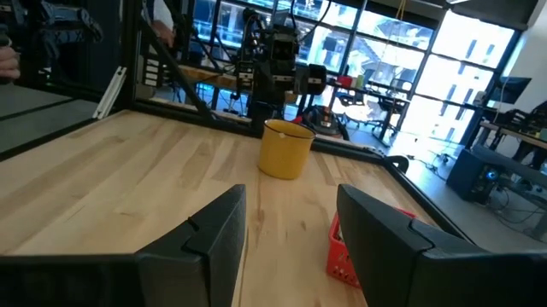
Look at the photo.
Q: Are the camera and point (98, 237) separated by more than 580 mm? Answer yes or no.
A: No.
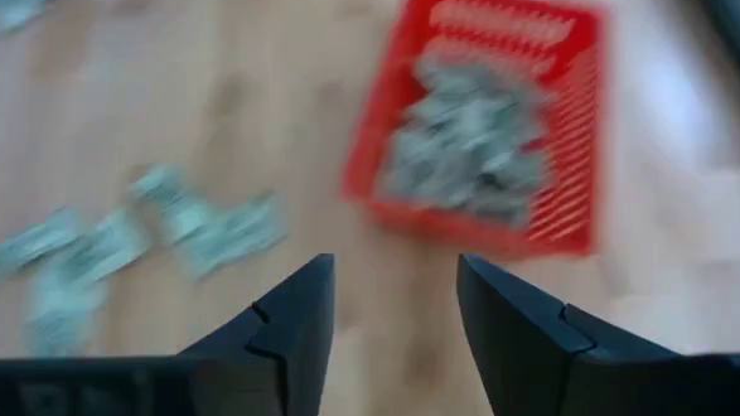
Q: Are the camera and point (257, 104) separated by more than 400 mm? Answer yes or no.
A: No.
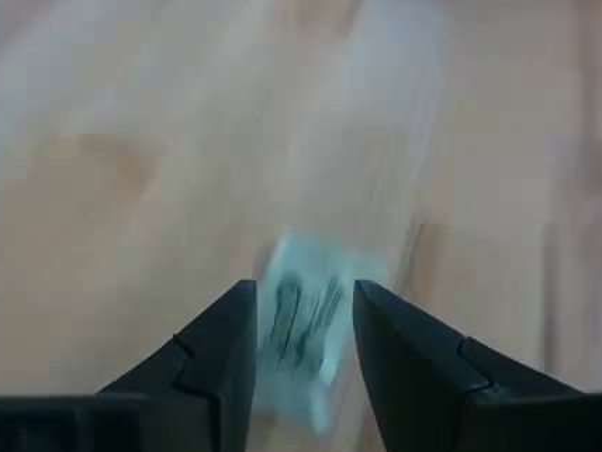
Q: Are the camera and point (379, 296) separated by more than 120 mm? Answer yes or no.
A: No.
